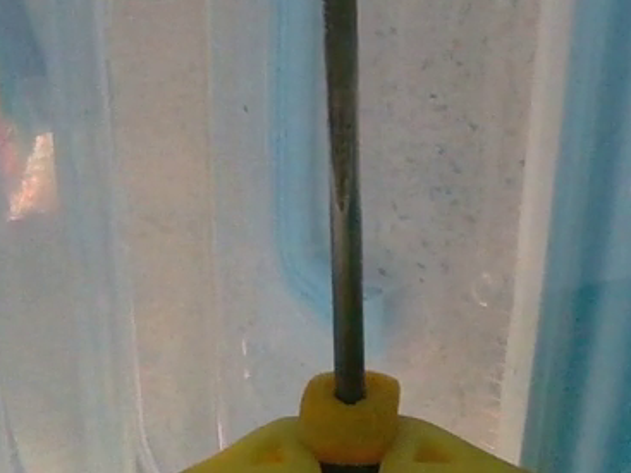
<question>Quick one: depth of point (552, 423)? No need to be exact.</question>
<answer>Looks like 164 millimeters.</answer>
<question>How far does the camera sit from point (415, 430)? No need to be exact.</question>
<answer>I'd say 85 millimeters.</answer>
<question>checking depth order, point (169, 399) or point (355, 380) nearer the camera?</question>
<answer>I'd say point (355, 380).</answer>
